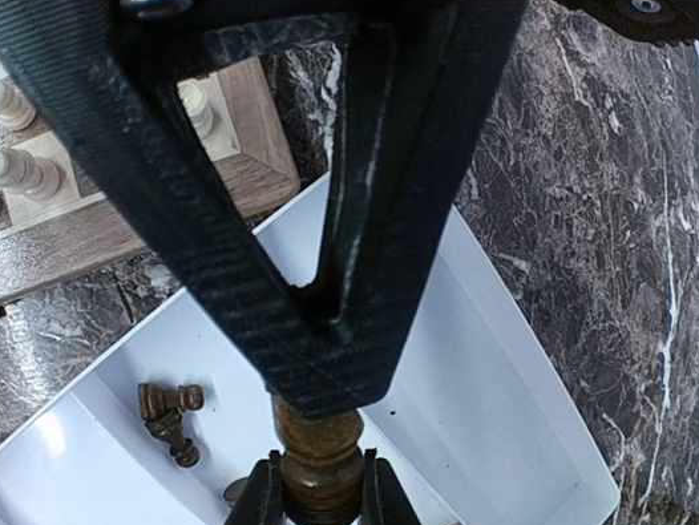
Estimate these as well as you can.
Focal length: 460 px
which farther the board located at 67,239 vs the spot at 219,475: spot at 219,475
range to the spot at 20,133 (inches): 5
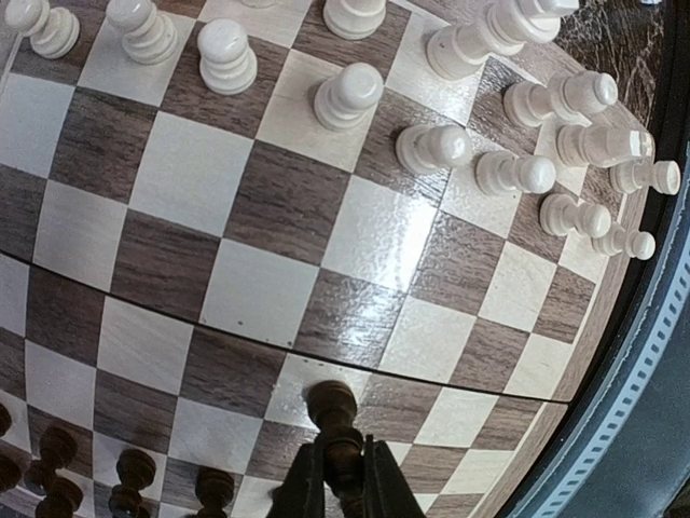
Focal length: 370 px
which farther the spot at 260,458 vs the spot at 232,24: spot at 260,458
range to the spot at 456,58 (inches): 4
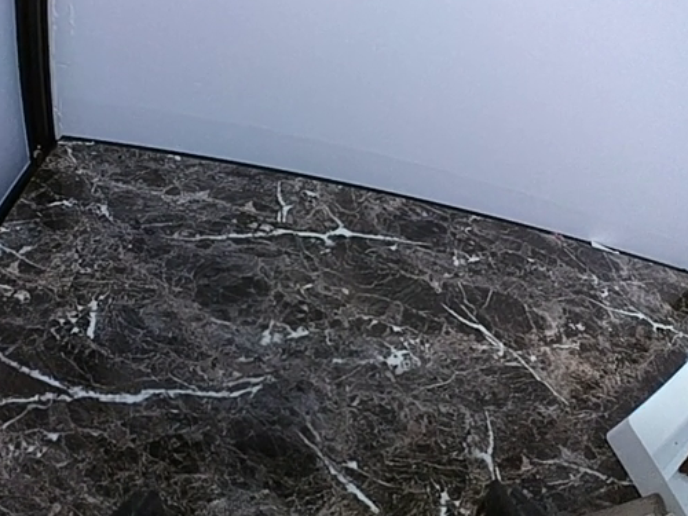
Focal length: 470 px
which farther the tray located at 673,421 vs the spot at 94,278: tray located at 673,421
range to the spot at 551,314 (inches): 21
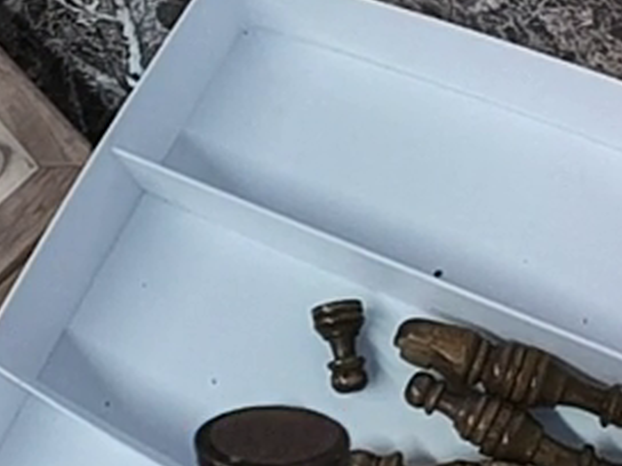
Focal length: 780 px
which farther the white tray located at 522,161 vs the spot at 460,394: white tray located at 522,161
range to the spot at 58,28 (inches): 12
